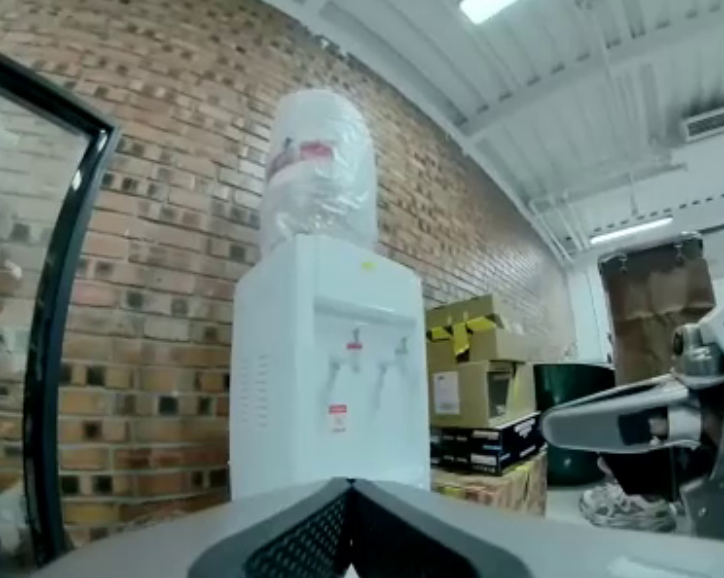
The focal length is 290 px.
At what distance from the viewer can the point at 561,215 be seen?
386.9 centimetres

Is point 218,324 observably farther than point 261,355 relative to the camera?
Yes

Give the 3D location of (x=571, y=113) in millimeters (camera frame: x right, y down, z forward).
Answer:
(2226, -1942, 2633)

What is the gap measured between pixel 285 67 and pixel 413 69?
1591 millimetres

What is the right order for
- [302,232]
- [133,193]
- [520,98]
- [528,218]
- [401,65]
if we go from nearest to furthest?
[302,232] < [133,193] < [401,65] < [520,98] < [528,218]

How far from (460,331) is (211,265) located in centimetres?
84.0

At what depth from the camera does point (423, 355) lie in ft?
1.83

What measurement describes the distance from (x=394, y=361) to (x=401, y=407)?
0.300ft

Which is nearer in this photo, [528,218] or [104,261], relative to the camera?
[104,261]

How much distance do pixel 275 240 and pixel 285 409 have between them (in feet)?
1.00

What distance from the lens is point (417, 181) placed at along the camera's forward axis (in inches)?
64.73

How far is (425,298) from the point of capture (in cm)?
137.3

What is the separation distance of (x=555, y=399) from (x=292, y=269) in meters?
1.56

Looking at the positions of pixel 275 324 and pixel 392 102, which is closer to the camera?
pixel 275 324

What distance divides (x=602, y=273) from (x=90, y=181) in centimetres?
166.0

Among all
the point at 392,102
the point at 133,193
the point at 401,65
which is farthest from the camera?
the point at 401,65

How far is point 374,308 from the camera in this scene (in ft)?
1.60

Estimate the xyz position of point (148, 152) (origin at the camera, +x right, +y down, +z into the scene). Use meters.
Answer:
(-0.578, -0.399, 0.680)

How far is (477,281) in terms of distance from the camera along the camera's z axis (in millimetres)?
1879

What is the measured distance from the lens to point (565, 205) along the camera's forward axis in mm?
3696

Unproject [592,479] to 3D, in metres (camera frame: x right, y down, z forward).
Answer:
(1.326, 1.014, 1.198)

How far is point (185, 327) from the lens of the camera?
25.13 inches

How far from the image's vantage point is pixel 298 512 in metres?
0.07
